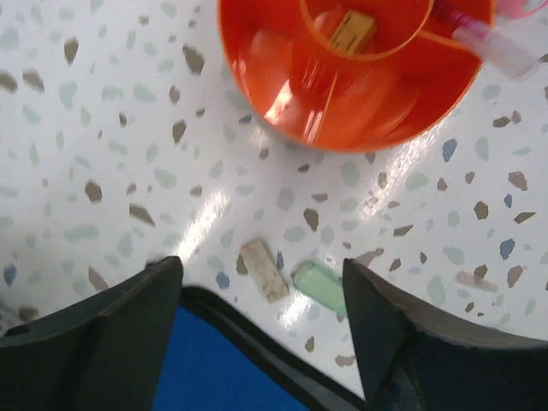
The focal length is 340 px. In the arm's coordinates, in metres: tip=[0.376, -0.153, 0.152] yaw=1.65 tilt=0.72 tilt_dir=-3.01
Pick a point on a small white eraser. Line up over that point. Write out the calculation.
Small white eraser: pixel (255, 256)
Spot straight below the gripper: (274, 216)
Offset right in the picture ≈ -0.016 m
Offset up in the picture ≈ -0.033 m
Picture right, in the arm's axes = (cos(yaw), sin(yaw)) = (cos(1.65), sin(1.65)) = (-0.079, 0.997)
Picture up, in the arm's axes = (-sin(yaw), cos(yaw)) = (-0.997, -0.079)
Move = offset right * picture right + offset up * picture up = -0.016 * (-0.079, 0.997) + (-0.033) * (-0.997, -0.079) = (0.034, -0.013) m
Goal = tip + move = (0.376, -0.153) + (0.034, -0.013) = (0.410, -0.166) m
Distance to move = sqrt(0.034^2 + (-0.013)^2) = 0.036 m
Lined up already (within 0.02 m)? 0.036 >= 0.02, so no
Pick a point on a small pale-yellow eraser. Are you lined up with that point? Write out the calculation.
Small pale-yellow eraser: pixel (356, 29)
Spot straight below the gripper: (274, 216)
Offset right in the picture ≈ 0.057 m
Offset up in the picture ≈ 0.135 m
Picture right, in the arm's axes = (cos(yaw), sin(yaw)) = (cos(1.65), sin(1.65)) = (-0.079, 0.997)
Picture up, in the arm's axes = (-sin(yaw), cos(yaw)) = (-0.997, -0.079)
Move = offset right * picture right + offset up * picture up = 0.057 * (-0.079, 0.997) + 0.135 * (-0.997, -0.079) = (-0.139, 0.046) m
Goal = tip + move = (0.376, -0.153) + (-0.139, 0.046) = (0.237, -0.107) m
Distance to move = sqrt((-0.139)^2 + 0.046^2) = 0.146 m
Lined up (within 0.02 m)? 0.146 >= 0.02, so no
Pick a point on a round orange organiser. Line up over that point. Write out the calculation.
Round orange organiser: pixel (267, 40)
Spot straight below the gripper: (274, 216)
Offset right in the picture ≈ -0.004 m
Offset up in the picture ≈ 0.135 m
Picture right, in the arm's axes = (cos(yaw), sin(yaw)) = (cos(1.65), sin(1.65)) = (-0.079, 0.997)
Picture up, in the arm's axes = (-sin(yaw), cos(yaw)) = (-0.997, -0.079)
Move = offset right * picture right + offset up * picture up = -0.004 * (-0.079, 0.997) + 0.135 * (-0.997, -0.079) = (-0.134, -0.015) m
Goal = tip + move = (0.376, -0.153) + (-0.134, -0.015) = (0.242, -0.168) m
Distance to move = sqrt((-0.134)^2 + (-0.015)^2) = 0.135 m
Lined up already (within 0.02 m)? 0.135 >= 0.02, so no
